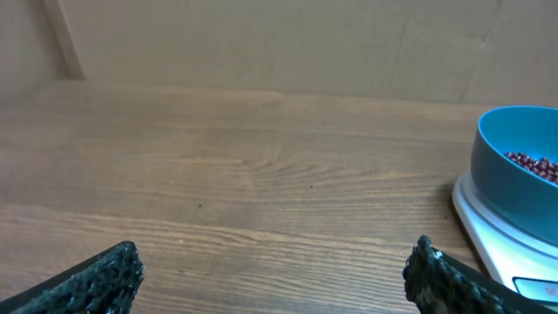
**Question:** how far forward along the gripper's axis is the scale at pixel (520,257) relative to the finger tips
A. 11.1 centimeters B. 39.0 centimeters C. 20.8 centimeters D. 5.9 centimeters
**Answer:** A.

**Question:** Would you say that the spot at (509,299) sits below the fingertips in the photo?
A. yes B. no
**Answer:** A.

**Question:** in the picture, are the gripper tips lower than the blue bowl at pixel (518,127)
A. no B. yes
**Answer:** B.

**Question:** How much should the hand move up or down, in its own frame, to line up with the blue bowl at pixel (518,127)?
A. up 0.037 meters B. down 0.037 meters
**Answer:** B.

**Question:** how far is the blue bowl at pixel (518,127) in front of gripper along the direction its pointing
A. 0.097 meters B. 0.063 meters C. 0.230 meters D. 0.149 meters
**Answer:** C.

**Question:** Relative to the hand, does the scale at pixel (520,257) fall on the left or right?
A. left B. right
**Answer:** B.

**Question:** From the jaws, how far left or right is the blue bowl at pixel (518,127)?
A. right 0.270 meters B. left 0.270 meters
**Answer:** A.

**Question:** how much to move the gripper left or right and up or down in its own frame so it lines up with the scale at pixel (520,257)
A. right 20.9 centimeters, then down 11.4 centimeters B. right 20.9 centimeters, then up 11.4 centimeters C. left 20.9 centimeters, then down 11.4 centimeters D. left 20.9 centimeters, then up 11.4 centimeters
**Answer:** A.

